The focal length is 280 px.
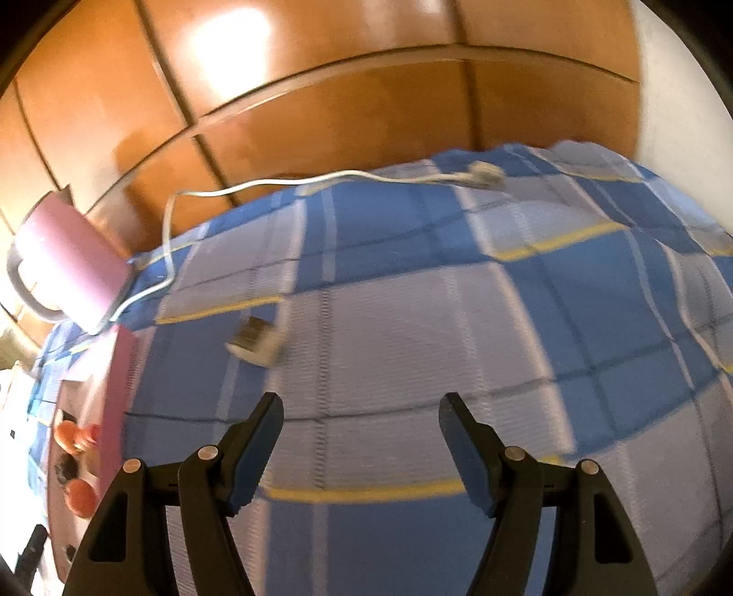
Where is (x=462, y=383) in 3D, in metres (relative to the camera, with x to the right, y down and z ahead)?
(0.058, 0.036, 0.150)

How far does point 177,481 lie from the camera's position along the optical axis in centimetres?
6.1

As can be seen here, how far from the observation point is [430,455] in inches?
5.12

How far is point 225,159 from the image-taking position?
33.8cm

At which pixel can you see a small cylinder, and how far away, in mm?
[254,339], 175 mm

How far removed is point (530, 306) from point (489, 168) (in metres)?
0.170

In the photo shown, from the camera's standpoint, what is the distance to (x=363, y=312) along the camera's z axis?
0.201 m

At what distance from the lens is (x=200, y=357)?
0.213m

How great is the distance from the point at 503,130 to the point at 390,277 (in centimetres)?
32.3

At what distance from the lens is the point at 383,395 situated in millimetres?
159

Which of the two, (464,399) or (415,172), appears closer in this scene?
(464,399)

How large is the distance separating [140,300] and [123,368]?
0.135 m

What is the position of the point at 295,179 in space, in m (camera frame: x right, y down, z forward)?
(-0.096, -0.207, 0.371)

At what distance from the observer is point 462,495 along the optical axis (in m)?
0.112

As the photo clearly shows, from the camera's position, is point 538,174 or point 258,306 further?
point 538,174

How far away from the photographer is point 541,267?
0.603ft

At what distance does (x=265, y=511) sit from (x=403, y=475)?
0.266 feet

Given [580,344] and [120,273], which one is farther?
[120,273]

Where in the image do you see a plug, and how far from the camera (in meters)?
[484,173], 0.246 meters
